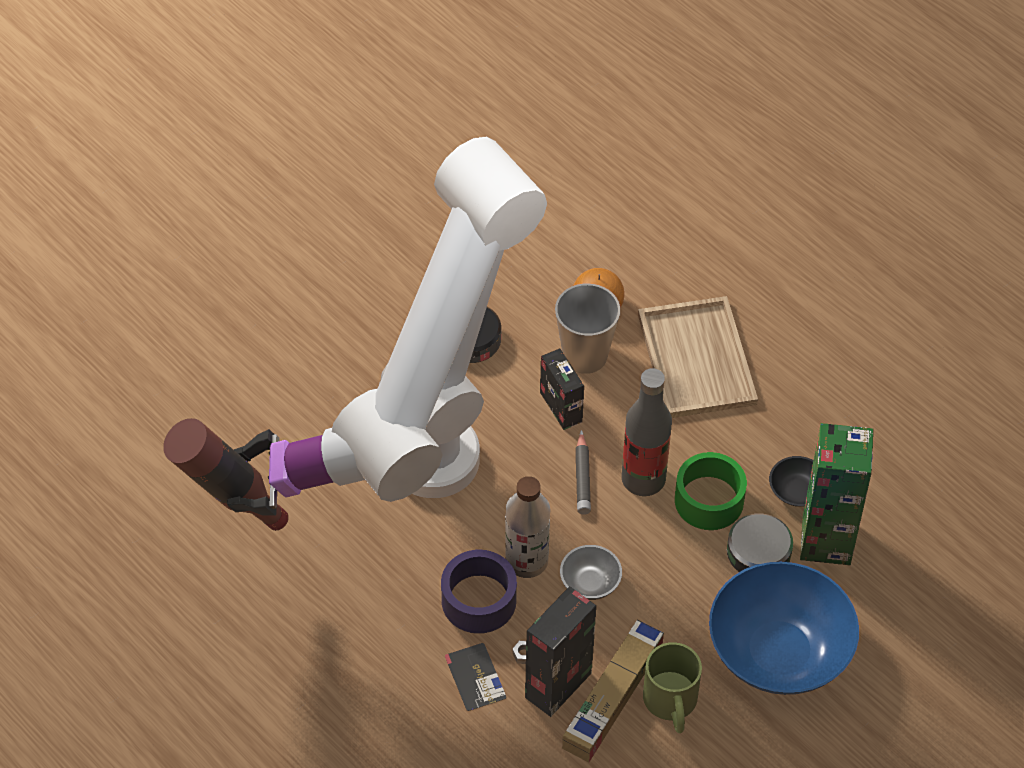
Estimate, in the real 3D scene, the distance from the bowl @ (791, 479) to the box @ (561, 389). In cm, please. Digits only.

33

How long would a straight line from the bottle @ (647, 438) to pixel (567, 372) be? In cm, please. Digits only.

18

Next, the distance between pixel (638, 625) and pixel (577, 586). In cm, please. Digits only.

11

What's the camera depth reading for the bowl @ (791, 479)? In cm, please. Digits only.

334

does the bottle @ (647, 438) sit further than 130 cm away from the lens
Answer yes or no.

Yes.

